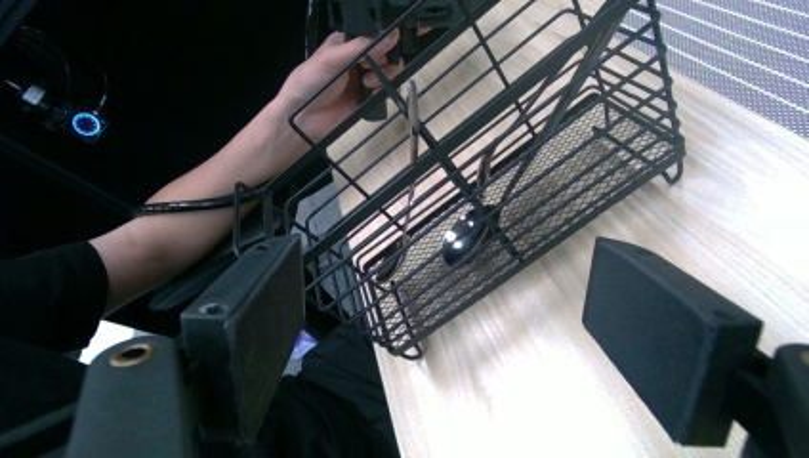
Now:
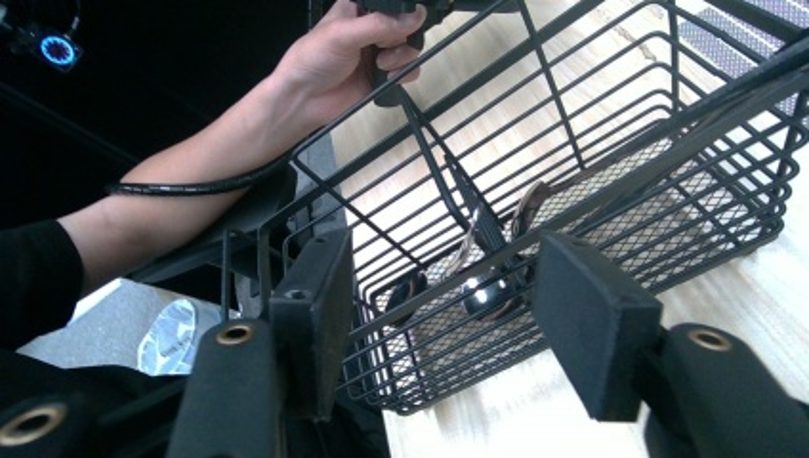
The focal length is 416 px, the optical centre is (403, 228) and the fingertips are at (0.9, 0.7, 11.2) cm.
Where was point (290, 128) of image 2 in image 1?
[293, 142]
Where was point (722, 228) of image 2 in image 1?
[636, 153]
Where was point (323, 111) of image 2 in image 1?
[320, 126]
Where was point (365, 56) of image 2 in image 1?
[353, 77]
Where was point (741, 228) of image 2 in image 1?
[653, 151]
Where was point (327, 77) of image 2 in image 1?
[321, 94]
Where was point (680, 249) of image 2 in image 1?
[606, 174]
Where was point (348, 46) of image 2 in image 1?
[337, 65]
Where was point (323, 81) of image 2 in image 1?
[318, 98]
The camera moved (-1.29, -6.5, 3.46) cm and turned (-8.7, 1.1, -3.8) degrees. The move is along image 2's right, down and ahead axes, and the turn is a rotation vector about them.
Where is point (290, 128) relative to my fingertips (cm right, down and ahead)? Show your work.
In image 1: (293, 142)
Lens distortion: small
Without the rotation = (293, 142) rotated by (8.7, -1.1, 3.8) degrees = (288, 65)
Shift in y = 65 - 128 = -63 px
Pixels from centre = 65 - 228 = -163 px
Depth = (focal length * move down - pixels from centre * move ahead) / shift = (416 * (-6.5) - (-163) * 3.46) / (-63) = (-2704 - (-563.98)) / (-63) = -2140.02 / (-63) = 34.0 cm
Right of the camera = (x - centre x) * depth / focal length = (290 - 403) * 34.0 / 416 = -9.2 cm
Down from the camera = (y - centre y) * depth / focal length = (128 - 228) * 34.0 / 416 = -8.2 cm
From the fingertips = (right, down, depth) - fingertips = (-9.2, -8.2, 34.0) - (0.9, 0.7, 11.2) = (-10.1, -8.9, 22.8) cm
Would the fingertips close on that exact spot? no
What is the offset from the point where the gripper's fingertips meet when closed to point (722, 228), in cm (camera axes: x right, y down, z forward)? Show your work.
In image 1: (636, 153)
Lens distortion: small
Without the rotation = (636, 153) rotated by (8.7, -1.1, 3.8) degrees = (641, 103)
Shift in y = 103 - 228 = -125 px
Pixels from centre = 103 - 228 = -125 px
Depth = (focal length * move down - pixels from centre * move ahead) / shift = (416 * (-6.5) - (-125) * 3.46) / (-125) = (-2704 - (-432.5)) / (-125) = -2271.5 / (-125) = 18.2 cm
Right of the camera = (x - centre x) * depth / focal length = (722 - 403) * 18.2 / 416 = 14.0 cm
Down from the camera = (y - centre y) * depth / focal length = (228 - 228) * 18.2 / 416 = 0.0 cm
From the fingertips = (right, down, depth) - fingertips = (14.0, 0.0, 18.2) - (0.9, 0.7, 11.2) = (13.1, -0.7, 7.0) cm
Would the fingertips close on that exact spot? no
